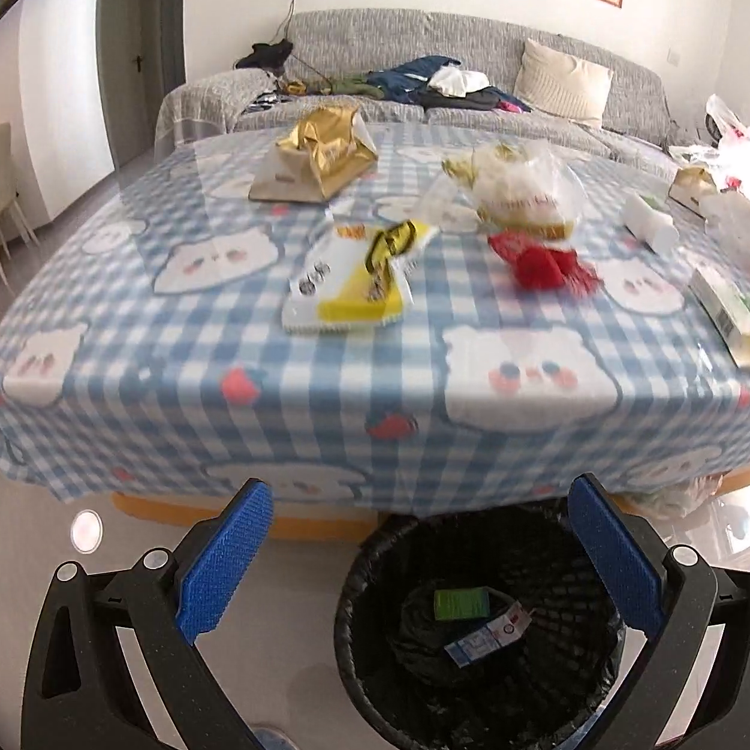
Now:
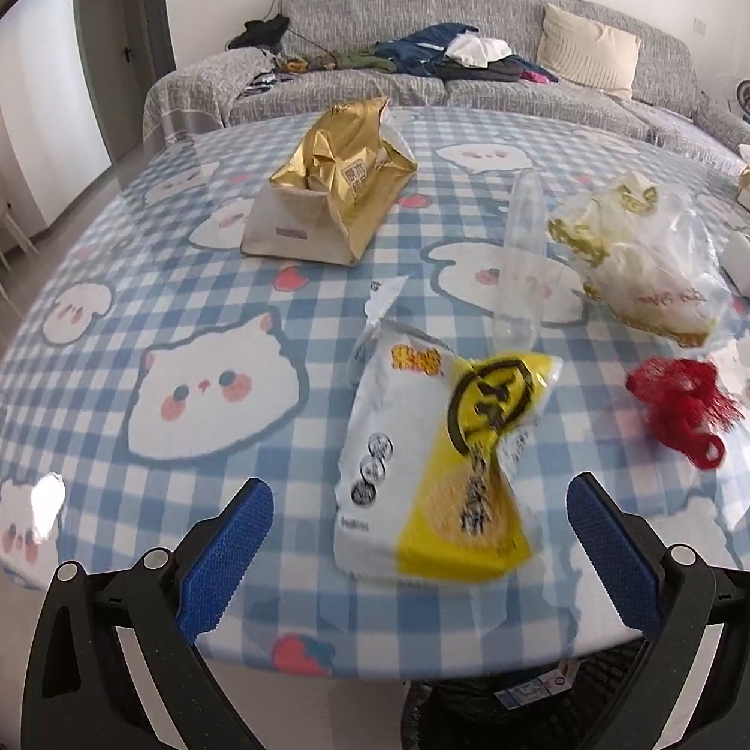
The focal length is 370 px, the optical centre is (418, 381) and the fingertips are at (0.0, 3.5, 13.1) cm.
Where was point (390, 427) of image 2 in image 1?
[329, 260]
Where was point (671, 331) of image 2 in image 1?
[535, 227]
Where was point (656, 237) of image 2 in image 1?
[521, 170]
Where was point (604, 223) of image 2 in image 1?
[481, 163]
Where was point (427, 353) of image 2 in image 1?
[358, 228]
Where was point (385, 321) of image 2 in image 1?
[336, 216]
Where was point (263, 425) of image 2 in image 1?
[251, 270]
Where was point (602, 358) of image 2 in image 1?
[485, 249]
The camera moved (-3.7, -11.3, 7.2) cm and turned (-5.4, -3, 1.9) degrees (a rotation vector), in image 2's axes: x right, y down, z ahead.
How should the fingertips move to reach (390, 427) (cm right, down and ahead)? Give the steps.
Match in image 1: (329, 260)
Lens distortion: small
With the camera's turn undone = (329, 260) rotated by (5.4, 3, -1.9) degrees = (342, 225)
Parallax in y = 225 − 427 = -202 px
Pixels from centre = 225 − 381 = -156 px
Depth = (focal length × move down − pixels from centre × move ahead) / parallax = (370 × (-11.3) − (-156) × 7.2) / (-202) = (-4181 − (-1123.2)) / (-202) = -3057.8 / (-202) = 15.1 cm
Right of the camera = (x − centre x) × depth / focal length = (390 − 418) × 15.1 / 370 = -1.1 cm
Down from the camera = (y − centre y) × depth / focal length = (427 − 381) × 15.1 / 370 = 1.9 cm
From the fingertips = (right, down, depth) − fingertips = (-1.1, 1.9, 15.1) − (0.0, 3.5, 13.1) = (-1.1, -1.6, 2.0) cm
Between the fingers? no
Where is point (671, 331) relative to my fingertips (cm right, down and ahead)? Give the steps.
Match in image 1: (535, 227)
Lens distortion: too large to triangulate
Depth ≈ 15.7 cm
Right of the camera ≈ 13.0 cm
Down from the camera ≈ -2.6 cm
From the fingertips = (right, down, depth) − fingertips = (13.0, -2.6, 15.7) − (0.0, 3.5, 13.1) = (13.0, -6.1, 2.6) cm
Between the fingers? no
